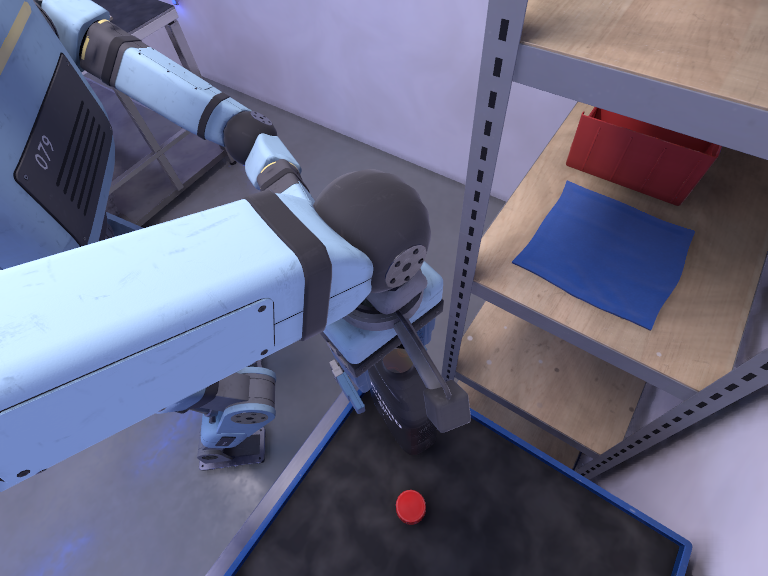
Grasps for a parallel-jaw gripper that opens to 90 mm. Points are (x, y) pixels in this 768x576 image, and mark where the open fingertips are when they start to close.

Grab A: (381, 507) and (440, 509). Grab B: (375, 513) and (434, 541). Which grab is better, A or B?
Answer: A

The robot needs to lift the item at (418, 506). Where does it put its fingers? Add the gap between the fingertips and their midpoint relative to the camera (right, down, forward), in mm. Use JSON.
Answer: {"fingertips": [[389, 509], [432, 507]], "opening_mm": 57, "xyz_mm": [35, 290, 585]}

